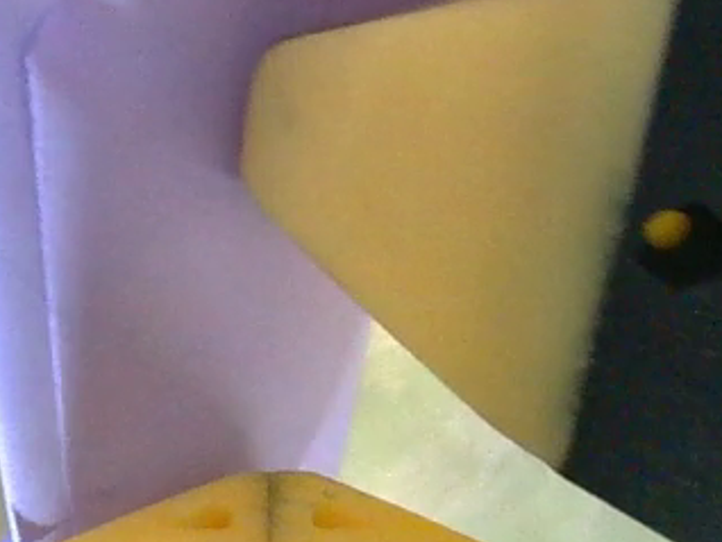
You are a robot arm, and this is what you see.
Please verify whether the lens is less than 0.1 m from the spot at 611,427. yes
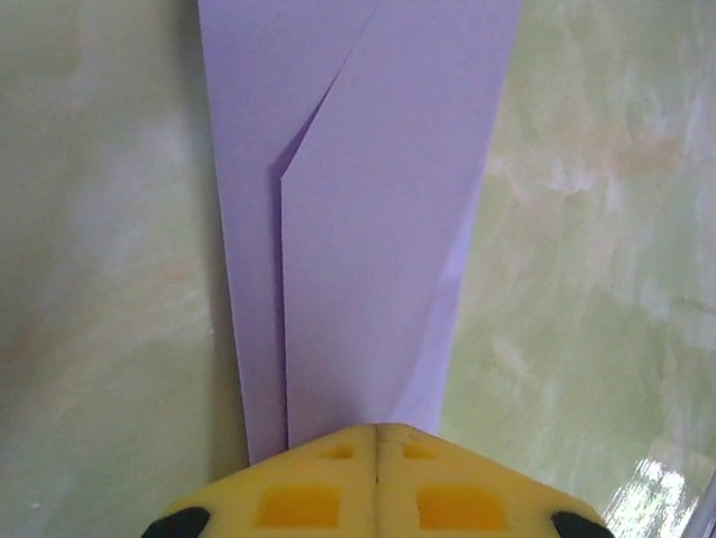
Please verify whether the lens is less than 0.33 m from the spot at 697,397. yes
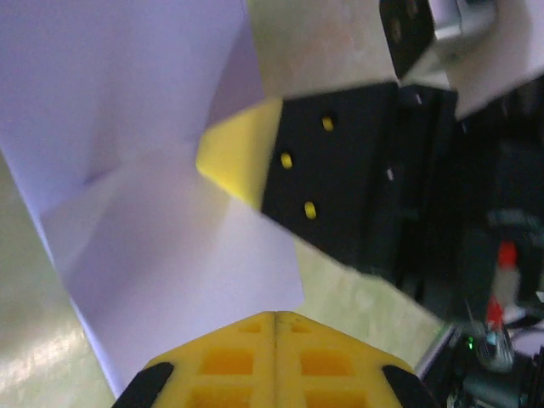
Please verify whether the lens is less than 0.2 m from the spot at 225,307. yes
